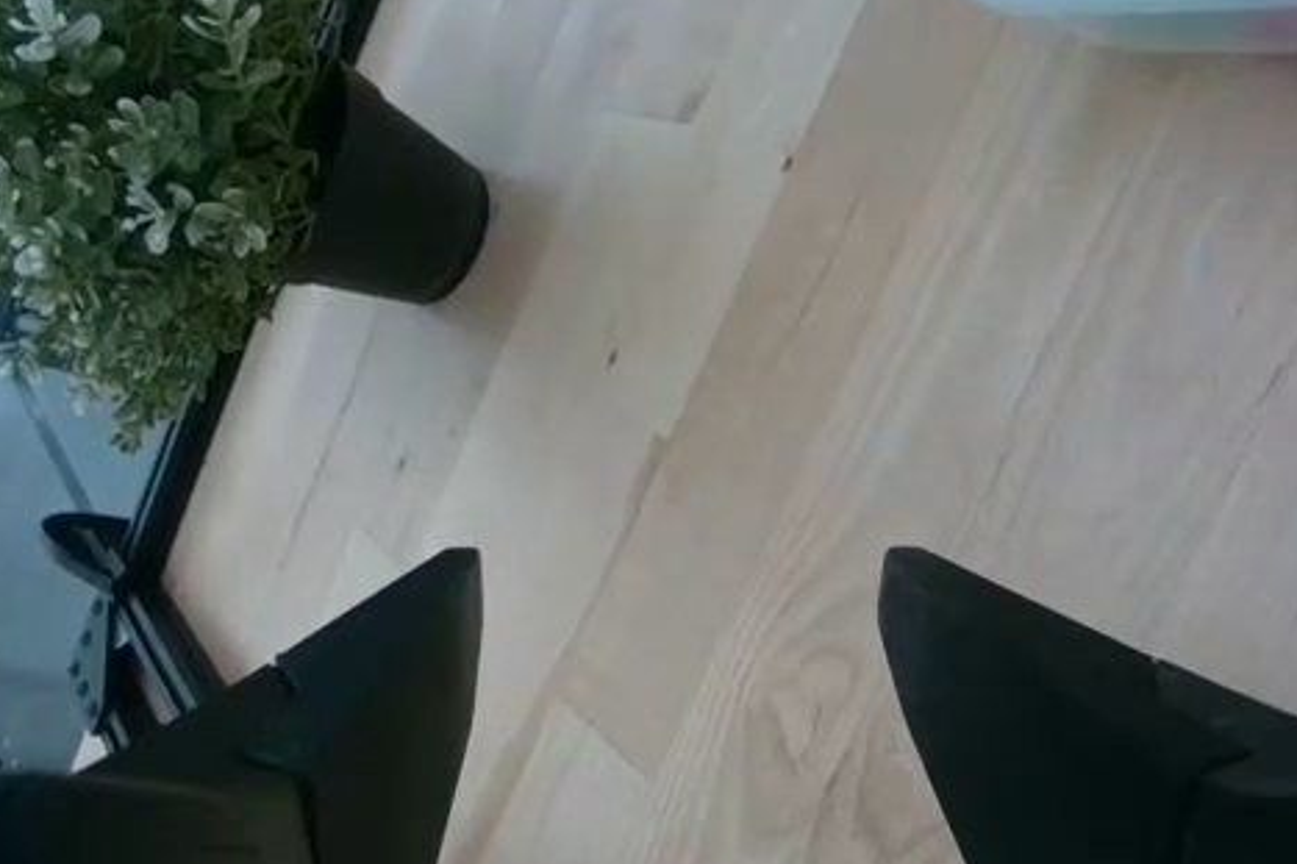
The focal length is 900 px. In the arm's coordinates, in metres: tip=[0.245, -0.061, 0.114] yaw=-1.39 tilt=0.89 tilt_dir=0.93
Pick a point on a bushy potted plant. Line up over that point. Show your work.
Bushy potted plant: at (145, 165)
Spot straight below the gripper: (1018, 631)
Gap right in the image: about -0.156 m
Gap up in the image: about 0.116 m
Image right, in the arm's axes = (cos(yaw), sin(yaw)) = (cos(-1.39), sin(-1.39)) = (0.180, -0.984)
Image up, in the arm's axes = (-sin(yaw), cos(yaw)) = (0.984, 0.180)
Move = gap right * image right + gap up * image up = -0.156 * (0.180, -0.984) + 0.116 * (0.984, 0.180) = (0.086, 0.174) m
New position = tip + move = (0.245, -0.061) + (0.086, 0.174) = (0.331, 0.113) m
Length of the move = sqrt(0.086^2 + 0.174^2) = 0.194 m
Lined up already (within 0.02 m)? 0.194 >= 0.02, so no
